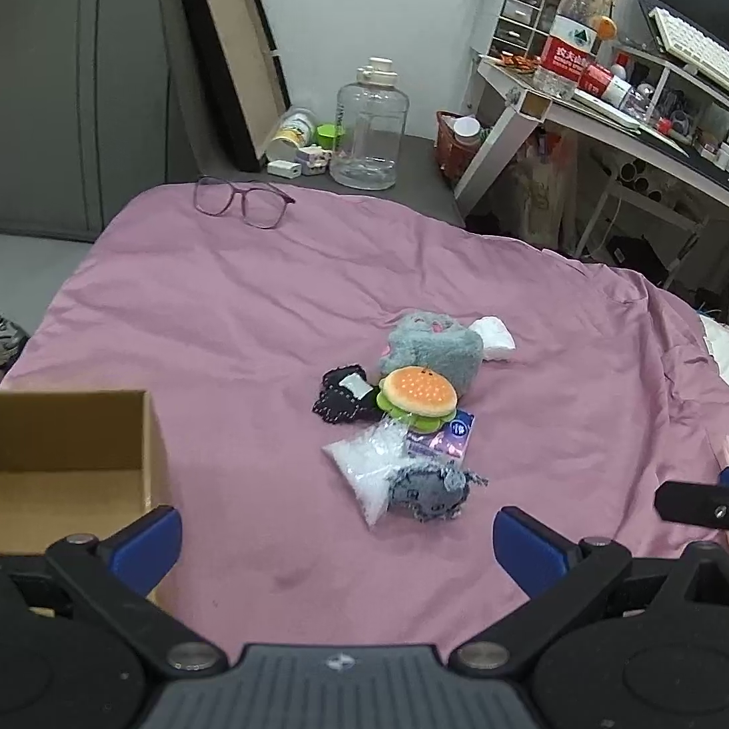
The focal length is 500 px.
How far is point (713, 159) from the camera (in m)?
0.734
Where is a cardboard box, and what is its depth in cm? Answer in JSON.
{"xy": [19, 470], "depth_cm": 32.1}
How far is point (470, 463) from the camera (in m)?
0.405
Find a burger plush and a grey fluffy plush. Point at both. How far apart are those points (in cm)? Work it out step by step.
Burger plush: pixel (419, 397), depth ≈ 38.0 cm
Grey fluffy plush: pixel (430, 340), depth ≈ 41.5 cm
Offset in the image plane ≈ 5.0 cm
Depth offset = 41.5 − 38.0 = 3.5 cm
Total distance = √(offset in the image plane² + depth offset²) = √(5.0² + 3.5²) = 6.1 cm
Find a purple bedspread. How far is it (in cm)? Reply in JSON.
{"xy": [223, 316], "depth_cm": 48.3}
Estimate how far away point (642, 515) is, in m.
0.374
